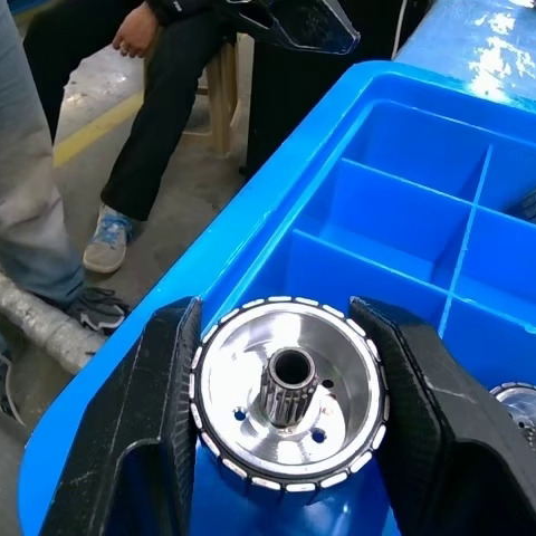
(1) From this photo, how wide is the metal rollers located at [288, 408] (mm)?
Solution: Probably around 35 millimetres.
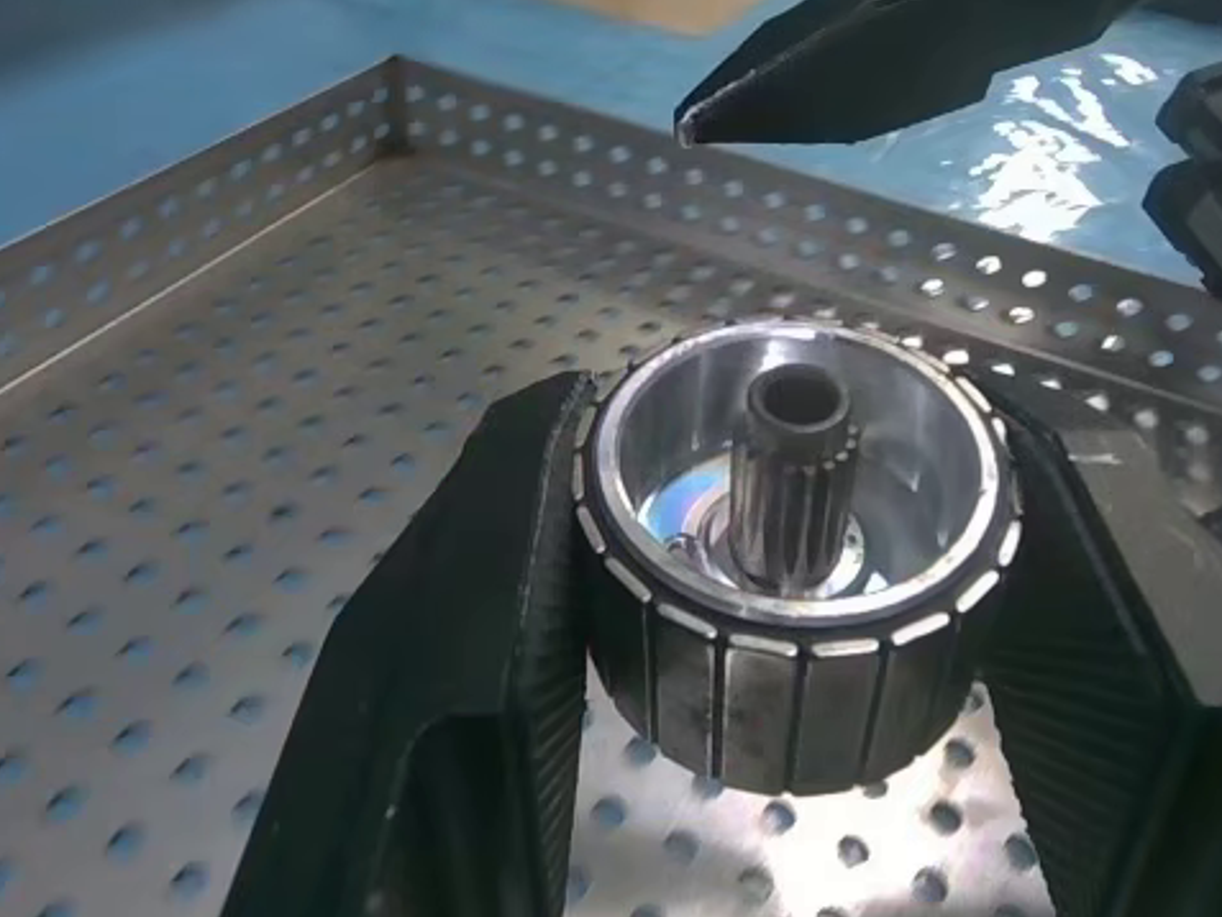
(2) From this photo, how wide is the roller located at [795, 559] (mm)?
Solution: Probably around 32 millimetres.
